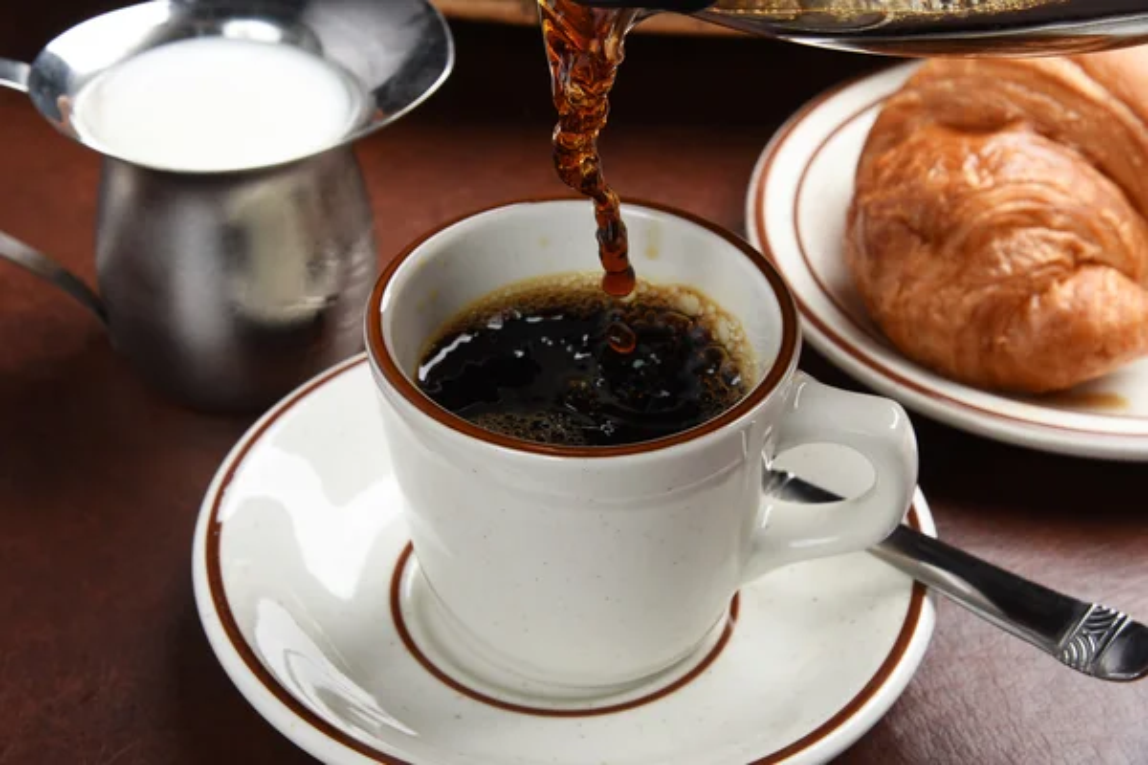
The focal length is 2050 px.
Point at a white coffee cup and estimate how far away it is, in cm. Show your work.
Pixel: (611, 509)
Edges: (377, 383), (879, 540)
Size in the image = √((879 − 377)² + (540 − 383)²) = 526 px
Actual size ≈ 9.9 cm
Depth = focal length × actual size ÷ size in the image = 2050 × 9.9 ÷ 526 = 38.6 cm
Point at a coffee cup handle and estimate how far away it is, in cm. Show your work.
Pixel: (844, 515)
Edges: (754, 578), (877, 396)
Size in the image = √((877 − 754)² + (578 − 396)²) = 220 px
Actual size ≈ 4.2 cm
Depth = focal length × actual size ÷ size in the image = 2050 × 4.2 ÷ 220 = 39.1 cm
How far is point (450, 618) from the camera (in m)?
0.406
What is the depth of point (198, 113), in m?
0.474
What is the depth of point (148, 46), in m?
0.495
